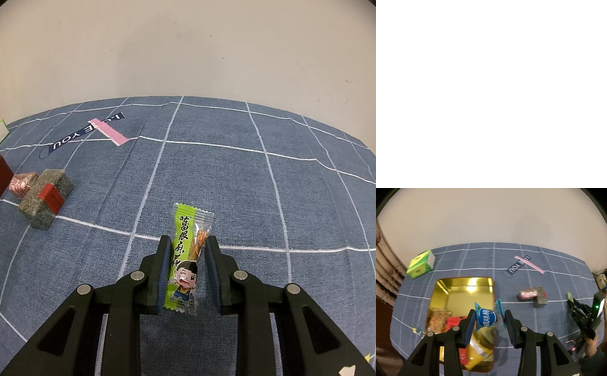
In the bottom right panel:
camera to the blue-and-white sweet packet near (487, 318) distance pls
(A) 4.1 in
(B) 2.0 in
(A) 4.1 in
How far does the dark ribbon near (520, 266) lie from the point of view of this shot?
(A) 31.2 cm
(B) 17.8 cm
(A) 31.2 cm
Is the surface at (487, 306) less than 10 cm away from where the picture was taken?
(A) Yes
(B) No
(B) No
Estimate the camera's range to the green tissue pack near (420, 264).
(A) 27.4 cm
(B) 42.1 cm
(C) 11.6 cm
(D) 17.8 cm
(A) 27.4 cm
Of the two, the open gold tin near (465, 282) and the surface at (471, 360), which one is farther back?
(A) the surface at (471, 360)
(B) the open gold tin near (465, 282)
(B) the open gold tin near (465, 282)
